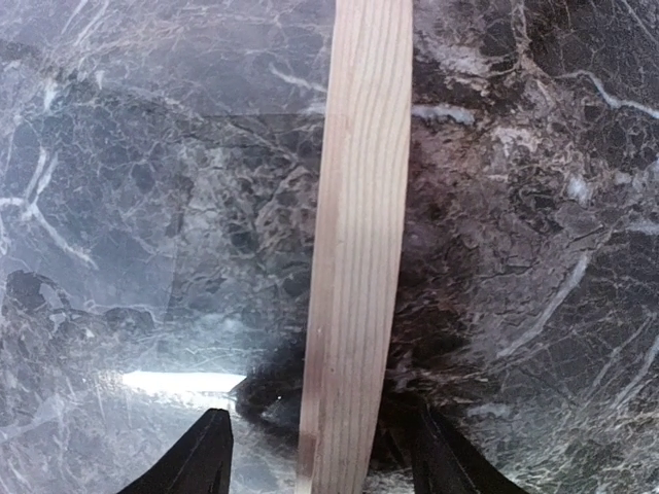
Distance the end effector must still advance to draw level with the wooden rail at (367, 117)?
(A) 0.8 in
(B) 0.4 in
(A) 0.8 in
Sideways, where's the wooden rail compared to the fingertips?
0.4 in to the right
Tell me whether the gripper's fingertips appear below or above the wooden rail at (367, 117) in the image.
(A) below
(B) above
(A) below
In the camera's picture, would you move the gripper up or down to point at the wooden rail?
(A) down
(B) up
(B) up
